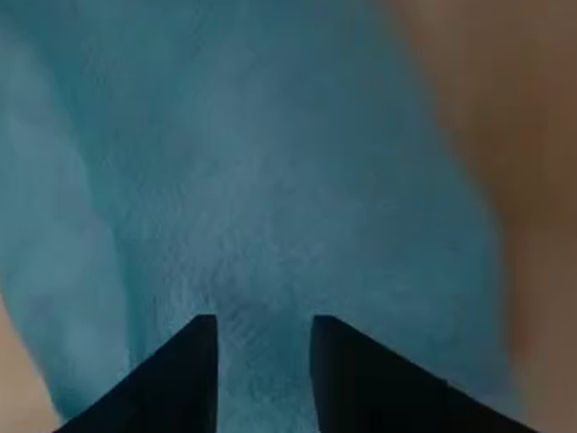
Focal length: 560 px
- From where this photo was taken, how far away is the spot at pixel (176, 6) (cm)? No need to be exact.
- Roughly 15 cm
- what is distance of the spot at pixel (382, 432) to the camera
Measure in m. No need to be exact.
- Roughly 0.07 m
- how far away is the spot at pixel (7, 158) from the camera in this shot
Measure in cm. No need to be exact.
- Roughly 19 cm
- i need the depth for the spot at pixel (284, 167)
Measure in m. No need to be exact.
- Roughly 0.15 m
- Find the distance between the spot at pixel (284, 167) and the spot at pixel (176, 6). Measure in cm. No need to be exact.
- Roughly 5 cm
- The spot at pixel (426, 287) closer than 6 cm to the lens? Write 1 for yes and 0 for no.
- 0
